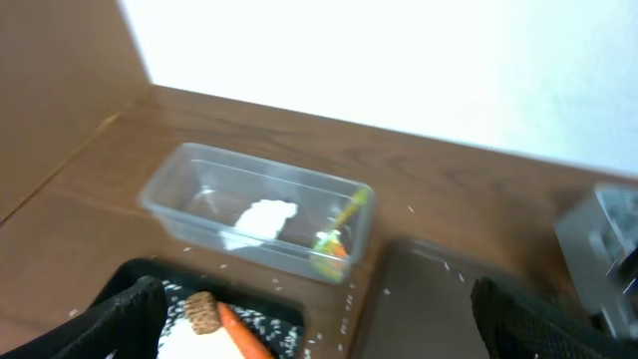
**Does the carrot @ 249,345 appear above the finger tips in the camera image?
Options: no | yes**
no

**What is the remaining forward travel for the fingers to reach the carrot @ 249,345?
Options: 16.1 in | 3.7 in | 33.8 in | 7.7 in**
7.7 in

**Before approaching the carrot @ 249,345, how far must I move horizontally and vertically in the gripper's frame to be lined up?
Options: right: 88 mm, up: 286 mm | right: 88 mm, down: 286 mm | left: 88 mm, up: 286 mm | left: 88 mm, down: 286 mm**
left: 88 mm, down: 286 mm

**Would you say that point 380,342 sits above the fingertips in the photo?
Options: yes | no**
no

